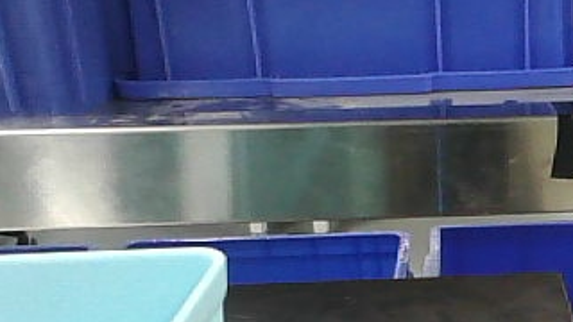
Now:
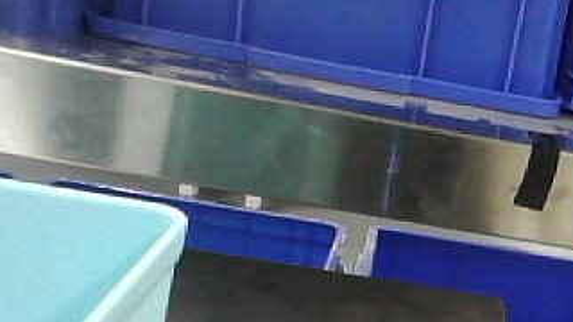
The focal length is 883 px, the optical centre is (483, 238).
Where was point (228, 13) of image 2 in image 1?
[245, 51]
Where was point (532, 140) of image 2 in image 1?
[557, 111]
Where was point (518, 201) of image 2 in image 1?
[554, 174]
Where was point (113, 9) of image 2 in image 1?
[138, 71]
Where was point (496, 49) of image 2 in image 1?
[510, 28]
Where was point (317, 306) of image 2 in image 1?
[381, 315]
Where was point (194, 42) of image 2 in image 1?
[219, 85]
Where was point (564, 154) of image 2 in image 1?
out of view
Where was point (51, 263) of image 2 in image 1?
out of view
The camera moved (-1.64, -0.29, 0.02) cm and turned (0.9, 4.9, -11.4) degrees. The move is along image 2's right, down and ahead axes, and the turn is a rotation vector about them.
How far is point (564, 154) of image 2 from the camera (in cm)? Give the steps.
Match in image 1: out of view, so can't triangulate
Estimated depth ≈ 52.3 cm
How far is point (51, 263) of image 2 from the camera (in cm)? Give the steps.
Match in image 1: out of view, so can't triangulate
Estimated depth ≈ 32.7 cm
